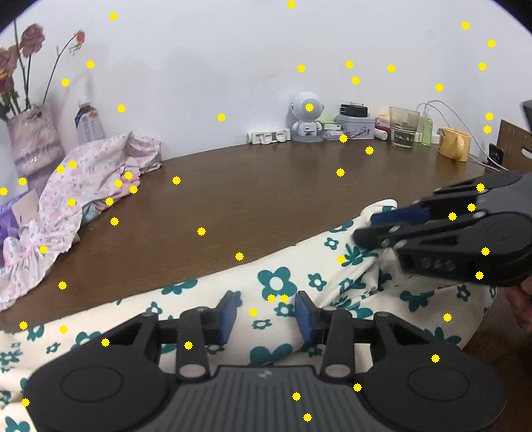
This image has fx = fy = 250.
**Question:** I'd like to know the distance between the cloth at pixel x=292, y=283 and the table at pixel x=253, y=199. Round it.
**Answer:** 0.18 m

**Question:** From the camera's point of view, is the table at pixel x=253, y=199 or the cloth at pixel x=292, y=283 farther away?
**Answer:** the table

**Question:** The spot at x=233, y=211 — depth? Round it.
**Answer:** 0.30 m

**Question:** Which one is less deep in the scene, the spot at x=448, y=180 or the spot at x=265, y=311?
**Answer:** the spot at x=265, y=311

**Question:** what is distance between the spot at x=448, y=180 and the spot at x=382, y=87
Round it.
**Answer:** 0.44 m

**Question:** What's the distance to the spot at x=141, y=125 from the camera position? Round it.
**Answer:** 0.50 m

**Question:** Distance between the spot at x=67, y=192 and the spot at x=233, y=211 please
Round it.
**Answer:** 0.28 m

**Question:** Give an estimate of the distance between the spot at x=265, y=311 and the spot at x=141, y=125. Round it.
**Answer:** 0.56 m

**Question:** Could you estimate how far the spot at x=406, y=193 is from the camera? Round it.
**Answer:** 0.33 m

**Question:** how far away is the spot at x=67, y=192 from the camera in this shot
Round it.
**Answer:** 0.30 m

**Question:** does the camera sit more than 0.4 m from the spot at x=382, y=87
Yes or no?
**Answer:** yes

